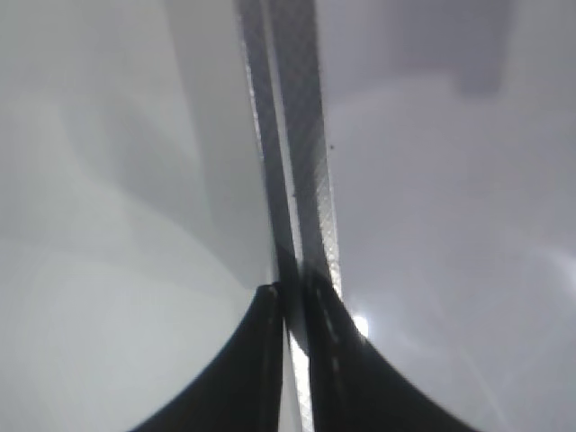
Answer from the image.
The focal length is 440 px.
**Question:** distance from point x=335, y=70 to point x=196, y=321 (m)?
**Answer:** 0.105 m

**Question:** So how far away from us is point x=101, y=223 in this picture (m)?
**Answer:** 0.152 m

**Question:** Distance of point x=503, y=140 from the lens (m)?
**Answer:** 0.146 m

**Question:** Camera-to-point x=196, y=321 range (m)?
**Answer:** 0.170 m

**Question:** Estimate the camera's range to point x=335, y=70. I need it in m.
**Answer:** 0.132 m

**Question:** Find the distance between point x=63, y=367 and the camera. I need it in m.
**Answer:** 0.174 m

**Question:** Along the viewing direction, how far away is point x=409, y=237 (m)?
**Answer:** 0.158 m

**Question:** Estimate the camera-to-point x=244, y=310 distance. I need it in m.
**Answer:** 0.169 m

